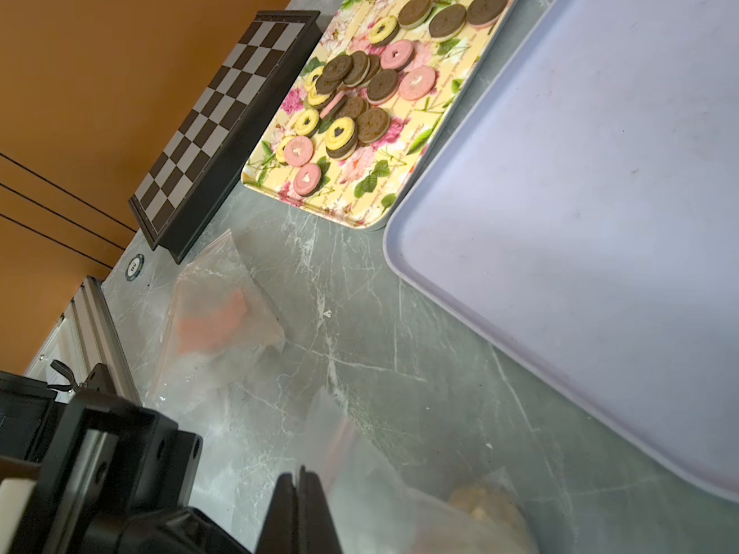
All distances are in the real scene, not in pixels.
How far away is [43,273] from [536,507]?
0.680 meters

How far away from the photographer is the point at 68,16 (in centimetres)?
43.0

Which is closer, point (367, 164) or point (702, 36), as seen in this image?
point (702, 36)

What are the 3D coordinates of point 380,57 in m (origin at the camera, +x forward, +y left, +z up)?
(0.370, -0.007, 0.195)

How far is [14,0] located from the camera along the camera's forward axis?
38.8 centimetres

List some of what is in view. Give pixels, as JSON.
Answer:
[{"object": "ziploc bag", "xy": [390, 509]}]

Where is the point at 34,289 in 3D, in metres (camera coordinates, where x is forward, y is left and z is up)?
(0.512, 0.533, -0.019)

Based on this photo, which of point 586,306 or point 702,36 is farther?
point 702,36

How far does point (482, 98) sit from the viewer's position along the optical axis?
28.9cm

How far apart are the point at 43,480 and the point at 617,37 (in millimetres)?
358

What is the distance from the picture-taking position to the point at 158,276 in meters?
0.444

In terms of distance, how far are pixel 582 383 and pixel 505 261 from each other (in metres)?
0.073

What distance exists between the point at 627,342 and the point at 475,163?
138 mm

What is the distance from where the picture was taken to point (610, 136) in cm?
24.9

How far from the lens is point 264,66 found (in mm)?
435

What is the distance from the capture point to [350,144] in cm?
33.7

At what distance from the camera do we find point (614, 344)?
20.7 cm

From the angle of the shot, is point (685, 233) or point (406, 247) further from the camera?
point (406, 247)
